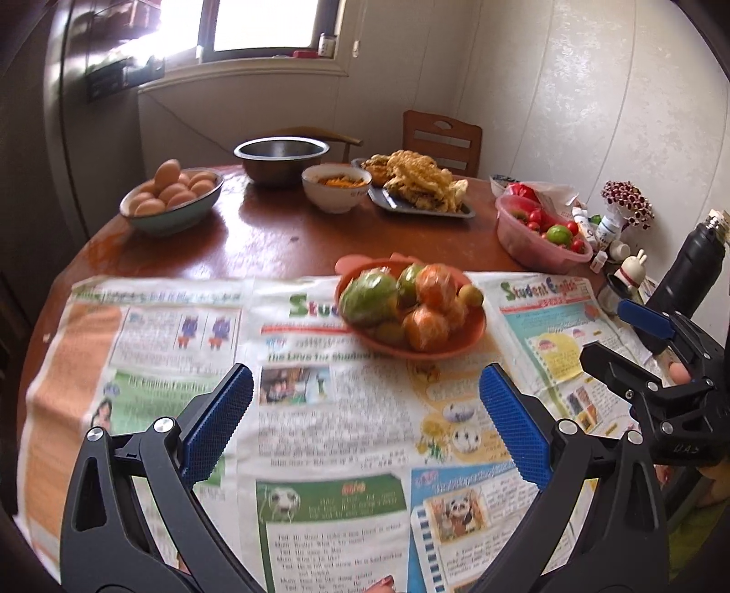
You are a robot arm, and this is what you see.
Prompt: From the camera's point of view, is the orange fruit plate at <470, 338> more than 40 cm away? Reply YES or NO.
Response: NO

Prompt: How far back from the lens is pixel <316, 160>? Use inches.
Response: ~18.3 in

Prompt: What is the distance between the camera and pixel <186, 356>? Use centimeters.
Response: ~21.3 cm

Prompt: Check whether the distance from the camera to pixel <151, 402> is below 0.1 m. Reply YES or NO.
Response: NO

